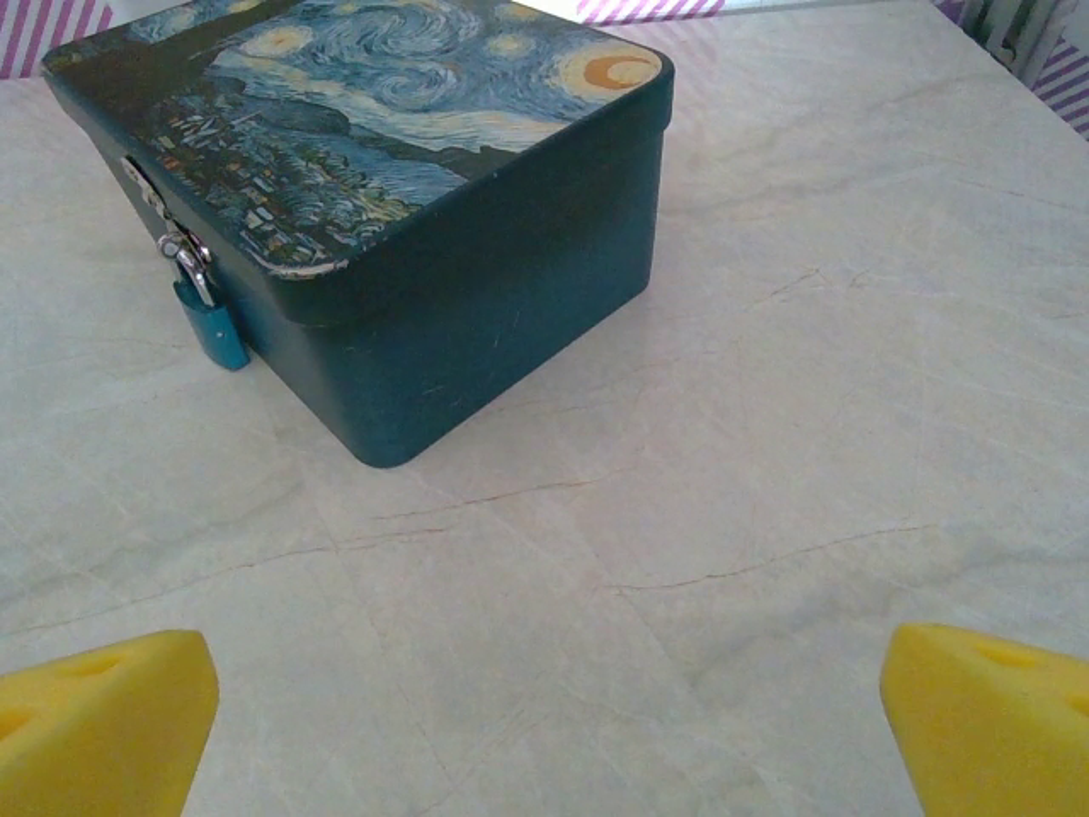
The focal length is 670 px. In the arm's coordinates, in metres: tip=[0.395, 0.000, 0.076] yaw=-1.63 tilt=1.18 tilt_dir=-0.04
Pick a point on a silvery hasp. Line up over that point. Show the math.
Silvery hasp: pixel (174, 239)
Spot straight below the gripper: (561, 777)
Error right in the image ≈ -0.109 m
Error up in the image ≈ 0.131 m
Image right, in the arm's axes = (cos(yaw), sin(yaw)) = (cos(-1.63), sin(-1.63)) = (-0.059, -0.998)
Image up, in the arm's axes = (-sin(yaw), cos(yaw)) = (0.998, -0.059)
Move = error right · image right + error up · image up = -0.109 · (-0.059, -0.998) + 0.131 · (0.998, -0.059) = (0.137, 0.101) m
Goal = tip + move = (0.395, 0.000) + (0.137, 0.101) = (0.532, 0.101) m
Length of the move = √(0.137² + 0.101²) = 0.170 m
Already lined up (within 0.02 m)? 0.170 ≥ 0.02, so no
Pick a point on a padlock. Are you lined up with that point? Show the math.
Padlock: pixel (216, 322)
Spot straight below the gripper: (561, 777)
Error right in the image ≈ -0.106 m
Error up in the image ≈ 0.125 m
Image right, in the arm's axes = (cos(yaw), sin(yaw)) = (cos(-1.63), sin(-1.63)) = (-0.059, -0.998)
Image up, in the arm's axes = (-sin(yaw), cos(yaw)) = (0.998, -0.059)
Move = error right · image right + error up · image up = -0.106 · (-0.059, -0.998) + 0.125 · (0.998, -0.059) = (0.131, 0.098) m
Goal = tip + move = (0.395, 0.000) + (0.131, 0.098) = (0.526, 0.098) m
Length of the move = √(0.131² + 0.098²) = 0.164 m
Lined up (within 0.02 m)? 0.164 ≥ 0.02, so no
